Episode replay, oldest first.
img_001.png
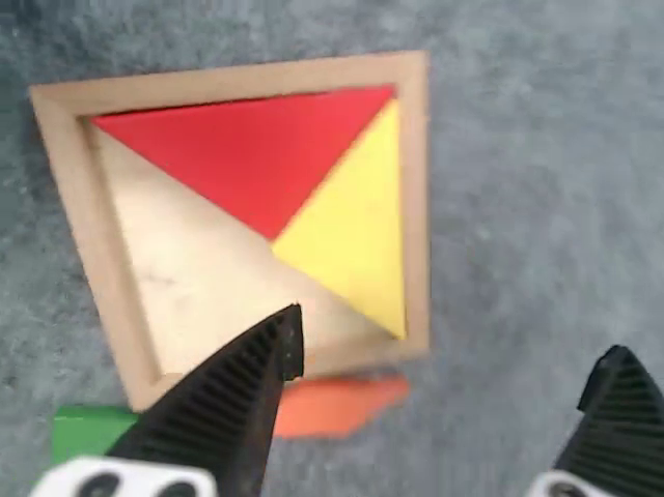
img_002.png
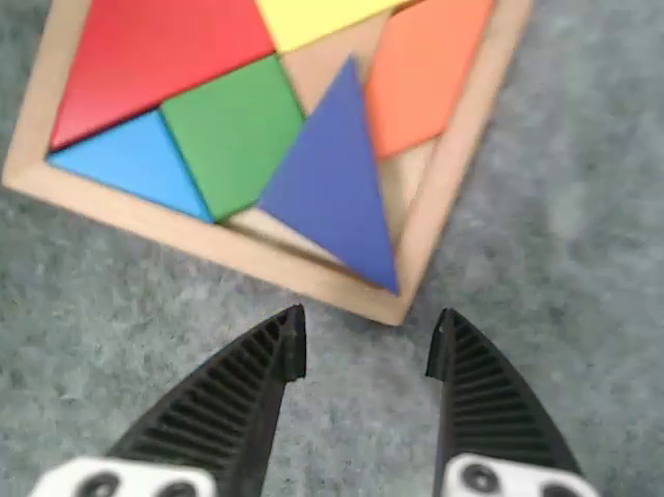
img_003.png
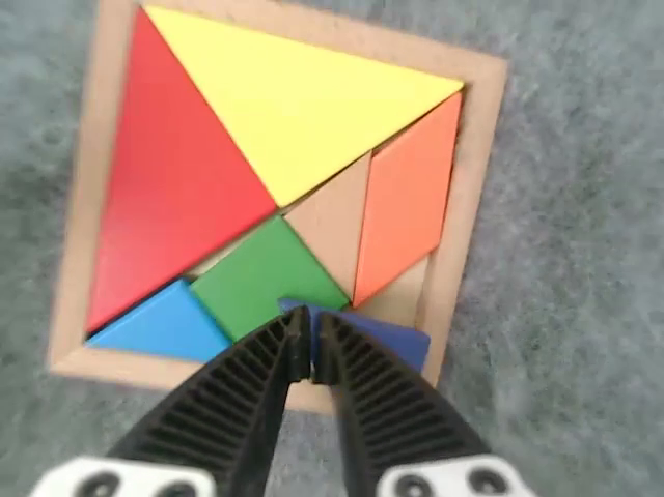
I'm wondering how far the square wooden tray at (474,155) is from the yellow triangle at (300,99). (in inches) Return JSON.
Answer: {"value_in": 2.3}
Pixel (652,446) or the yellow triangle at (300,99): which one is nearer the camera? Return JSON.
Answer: {"value": "yellow triangle at (300,99)"}
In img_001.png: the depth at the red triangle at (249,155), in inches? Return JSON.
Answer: {"value_in": 6.4}
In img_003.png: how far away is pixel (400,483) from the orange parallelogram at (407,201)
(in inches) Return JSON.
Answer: {"value_in": 3.6}
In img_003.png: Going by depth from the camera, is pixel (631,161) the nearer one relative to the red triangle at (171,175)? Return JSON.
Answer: {"value": false}
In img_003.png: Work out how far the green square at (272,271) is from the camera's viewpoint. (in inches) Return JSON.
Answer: {"value_in": 5.8}
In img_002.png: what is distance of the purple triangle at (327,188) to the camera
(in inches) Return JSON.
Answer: {"value_in": 5.2}
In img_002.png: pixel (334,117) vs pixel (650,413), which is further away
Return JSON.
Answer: {"value": "pixel (650,413)"}
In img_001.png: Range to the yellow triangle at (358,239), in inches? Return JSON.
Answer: {"value_in": 7.3}
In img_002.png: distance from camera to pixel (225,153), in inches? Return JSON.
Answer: {"value_in": 5.3}
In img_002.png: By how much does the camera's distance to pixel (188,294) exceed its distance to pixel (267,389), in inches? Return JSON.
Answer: {"value_in": 2.0}
